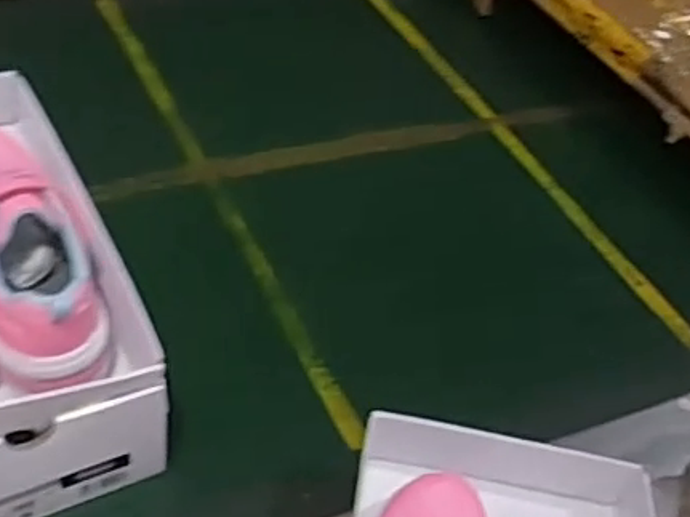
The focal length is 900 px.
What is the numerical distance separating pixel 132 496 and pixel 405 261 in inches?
23.14

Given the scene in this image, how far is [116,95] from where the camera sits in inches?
43.95

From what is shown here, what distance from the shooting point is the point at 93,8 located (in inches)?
44.20

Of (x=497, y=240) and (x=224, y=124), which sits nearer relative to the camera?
(x=497, y=240)

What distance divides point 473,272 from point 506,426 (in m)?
0.185

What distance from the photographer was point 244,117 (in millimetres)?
1406

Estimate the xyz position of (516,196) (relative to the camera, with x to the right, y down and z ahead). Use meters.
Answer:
(0.190, -0.069, 1.036)

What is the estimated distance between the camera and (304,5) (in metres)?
1.324

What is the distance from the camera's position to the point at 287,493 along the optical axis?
2.252 ft

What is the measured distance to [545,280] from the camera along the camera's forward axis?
40.24 inches

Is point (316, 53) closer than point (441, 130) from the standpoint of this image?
No

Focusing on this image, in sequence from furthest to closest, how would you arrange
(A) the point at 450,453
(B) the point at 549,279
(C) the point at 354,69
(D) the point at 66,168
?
(C) the point at 354,69 > (B) the point at 549,279 > (A) the point at 450,453 > (D) the point at 66,168

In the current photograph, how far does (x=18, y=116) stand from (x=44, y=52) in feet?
1.435

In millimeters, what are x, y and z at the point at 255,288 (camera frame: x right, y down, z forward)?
(-80, 27, 801)

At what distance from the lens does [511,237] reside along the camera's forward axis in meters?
1.049

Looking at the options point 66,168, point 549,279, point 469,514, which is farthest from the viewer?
point 549,279

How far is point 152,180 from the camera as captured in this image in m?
0.888

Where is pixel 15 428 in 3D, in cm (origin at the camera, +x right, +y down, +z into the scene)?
(-20.7, 10.7, 54.7)

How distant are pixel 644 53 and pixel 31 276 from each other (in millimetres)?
751

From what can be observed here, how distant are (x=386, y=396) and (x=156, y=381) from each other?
629mm

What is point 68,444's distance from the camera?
0.608 m

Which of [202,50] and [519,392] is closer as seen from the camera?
[519,392]

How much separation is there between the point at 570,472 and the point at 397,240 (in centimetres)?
51.2
